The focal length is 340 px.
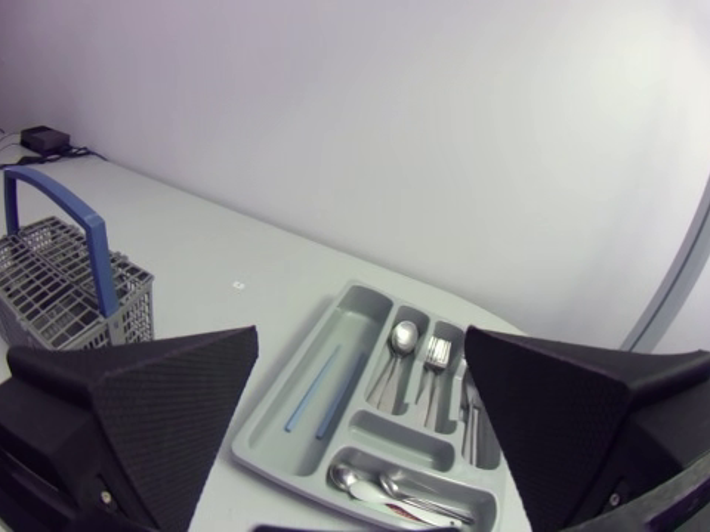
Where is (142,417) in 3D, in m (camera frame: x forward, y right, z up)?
(0.046, -0.037, -0.027)

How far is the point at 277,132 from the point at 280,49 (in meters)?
0.194

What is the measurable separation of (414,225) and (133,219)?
2.034 ft

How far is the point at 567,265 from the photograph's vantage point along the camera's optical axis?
27.61 inches

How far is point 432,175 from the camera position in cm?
68.2

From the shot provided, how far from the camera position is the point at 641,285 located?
67.2 centimetres

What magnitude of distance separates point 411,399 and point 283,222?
53.3 centimetres

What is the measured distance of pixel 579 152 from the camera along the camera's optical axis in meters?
0.590

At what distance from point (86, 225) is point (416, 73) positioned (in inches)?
24.90

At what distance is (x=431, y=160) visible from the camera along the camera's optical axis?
2.196 ft

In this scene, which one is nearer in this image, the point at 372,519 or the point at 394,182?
the point at 372,519

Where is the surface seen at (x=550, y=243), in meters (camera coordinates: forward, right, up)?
(0.689, 0.456, 0.049)

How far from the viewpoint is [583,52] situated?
1.607ft

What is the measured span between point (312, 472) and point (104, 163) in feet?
3.345

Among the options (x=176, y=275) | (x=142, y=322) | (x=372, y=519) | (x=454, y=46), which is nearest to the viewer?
(x=372, y=519)

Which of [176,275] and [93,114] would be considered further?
[93,114]

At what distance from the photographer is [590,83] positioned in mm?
516

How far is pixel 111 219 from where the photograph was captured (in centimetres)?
56.8

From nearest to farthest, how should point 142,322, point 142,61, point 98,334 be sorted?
point 98,334 < point 142,322 < point 142,61

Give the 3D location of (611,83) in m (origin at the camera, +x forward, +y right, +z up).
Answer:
(0.500, 0.570, 0.399)

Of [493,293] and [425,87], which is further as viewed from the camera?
[493,293]

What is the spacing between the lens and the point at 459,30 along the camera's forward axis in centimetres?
53.7

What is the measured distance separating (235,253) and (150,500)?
0.617 meters
